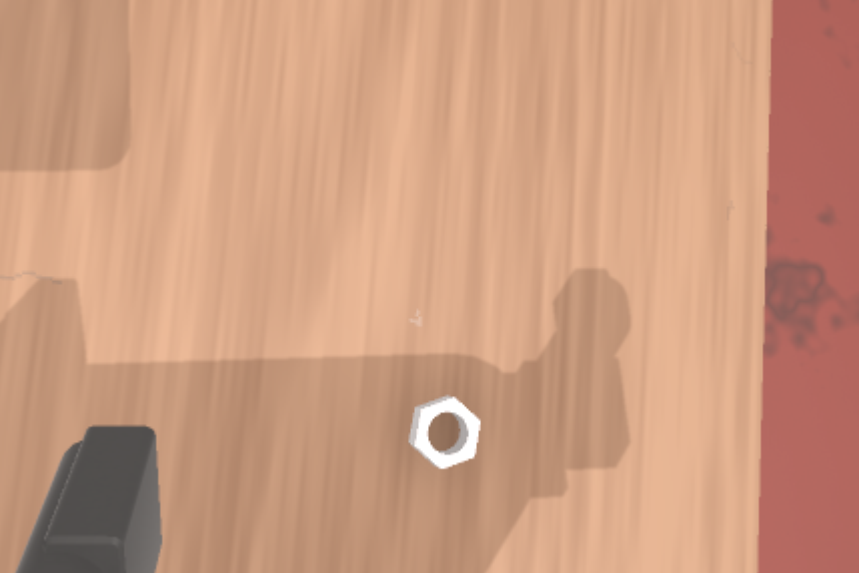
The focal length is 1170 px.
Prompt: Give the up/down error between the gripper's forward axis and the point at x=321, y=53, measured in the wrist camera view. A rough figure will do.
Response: Move 17 millimetres up.

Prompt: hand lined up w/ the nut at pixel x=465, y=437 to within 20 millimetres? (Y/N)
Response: N

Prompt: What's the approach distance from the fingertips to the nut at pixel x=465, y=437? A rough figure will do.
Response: Around 94 millimetres to go.

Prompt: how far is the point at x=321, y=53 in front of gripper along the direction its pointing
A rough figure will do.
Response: About 133 millimetres.

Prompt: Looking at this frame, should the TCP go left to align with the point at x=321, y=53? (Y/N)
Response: Y

